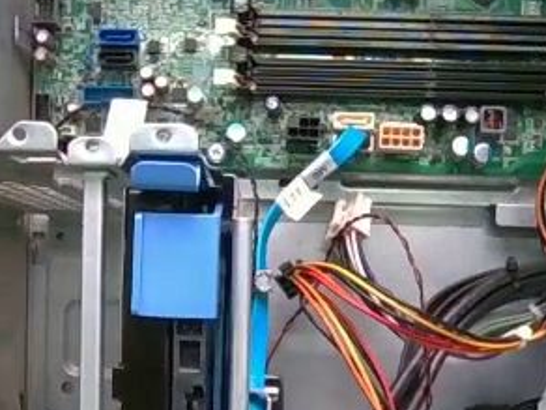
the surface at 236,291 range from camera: 197 mm
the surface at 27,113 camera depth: 332 mm
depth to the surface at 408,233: 342 mm
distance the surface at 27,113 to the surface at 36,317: 92 mm
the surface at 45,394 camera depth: 335 mm
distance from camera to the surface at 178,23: 339 mm
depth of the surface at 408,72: 332 mm
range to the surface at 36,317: 337 mm
